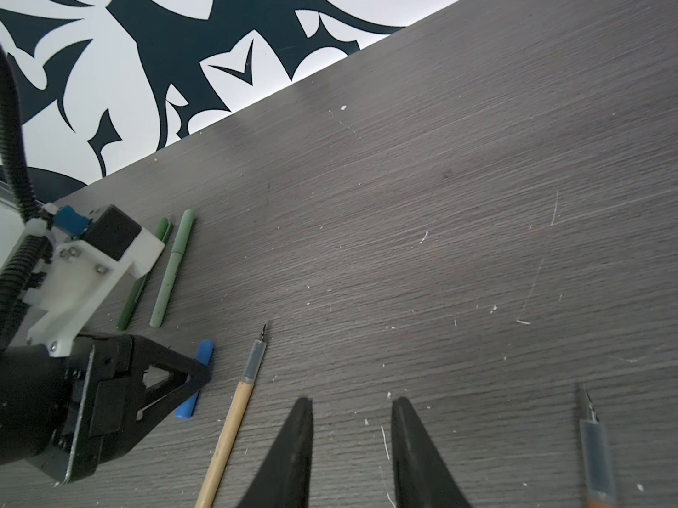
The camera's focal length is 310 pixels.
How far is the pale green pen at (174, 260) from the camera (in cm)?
34.5
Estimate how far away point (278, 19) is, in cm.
44.0
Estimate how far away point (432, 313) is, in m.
0.218
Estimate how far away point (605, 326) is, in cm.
17.5
